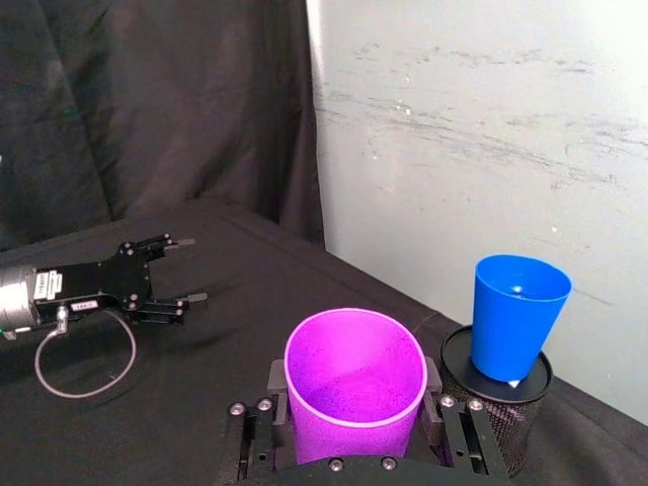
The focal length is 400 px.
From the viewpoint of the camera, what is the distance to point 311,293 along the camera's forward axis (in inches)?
22.26

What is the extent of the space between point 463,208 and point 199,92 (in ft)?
1.871

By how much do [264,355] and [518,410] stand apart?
27.2 cm

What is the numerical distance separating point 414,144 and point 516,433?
60.6 cm

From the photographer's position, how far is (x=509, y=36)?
1.949ft

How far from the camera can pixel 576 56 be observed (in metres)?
0.536

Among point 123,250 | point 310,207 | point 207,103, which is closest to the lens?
point 123,250

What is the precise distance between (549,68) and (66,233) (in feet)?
2.862

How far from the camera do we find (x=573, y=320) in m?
0.660

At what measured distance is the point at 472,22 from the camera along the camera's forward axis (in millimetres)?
630

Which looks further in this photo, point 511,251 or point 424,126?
point 424,126

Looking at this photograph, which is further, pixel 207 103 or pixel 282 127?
pixel 282 127

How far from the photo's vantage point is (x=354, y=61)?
2.777ft

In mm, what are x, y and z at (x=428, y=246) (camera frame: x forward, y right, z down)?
(857, 227, 7)

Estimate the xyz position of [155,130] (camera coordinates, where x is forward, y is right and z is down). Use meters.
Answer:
(0.794, -0.336, -0.227)

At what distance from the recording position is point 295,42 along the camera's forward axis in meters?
0.864

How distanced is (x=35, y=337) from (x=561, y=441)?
58.8cm

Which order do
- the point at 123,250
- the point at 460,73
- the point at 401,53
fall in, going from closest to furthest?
the point at 123,250 → the point at 460,73 → the point at 401,53

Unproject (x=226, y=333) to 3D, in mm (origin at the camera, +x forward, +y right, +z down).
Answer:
(494, -120, 112)

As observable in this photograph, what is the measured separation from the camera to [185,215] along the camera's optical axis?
0.807 m

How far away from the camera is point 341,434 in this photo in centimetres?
12.6

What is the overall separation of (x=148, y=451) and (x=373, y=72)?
0.759m

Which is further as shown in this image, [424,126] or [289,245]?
[424,126]
